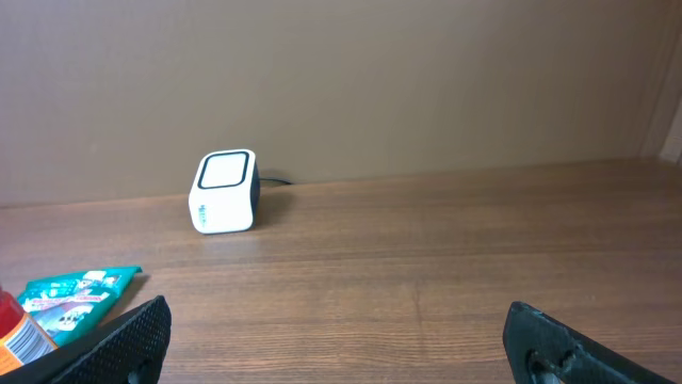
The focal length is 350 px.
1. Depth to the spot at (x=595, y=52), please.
0.540m
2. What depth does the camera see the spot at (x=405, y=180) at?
0.617m
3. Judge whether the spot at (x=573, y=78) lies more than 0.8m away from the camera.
no
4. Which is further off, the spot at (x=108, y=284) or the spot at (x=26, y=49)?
the spot at (x=26, y=49)
